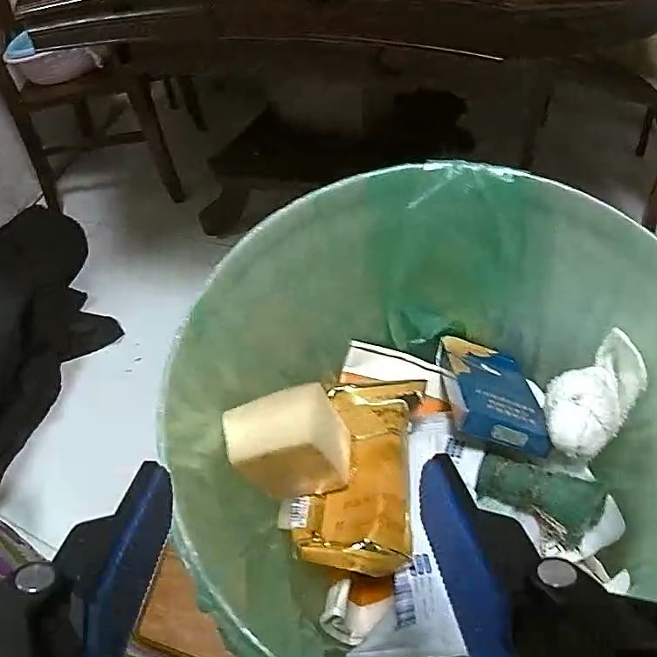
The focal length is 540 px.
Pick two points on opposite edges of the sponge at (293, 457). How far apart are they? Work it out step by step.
True size ≈ 5.0 cm
Opposite edges: (275, 391), (303, 495)
Size in pixels = √((303 - 275)² + (495 - 391)²) = 108 px
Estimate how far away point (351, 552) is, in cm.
21.4
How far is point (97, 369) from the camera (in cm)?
114.1
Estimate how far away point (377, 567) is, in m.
0.217
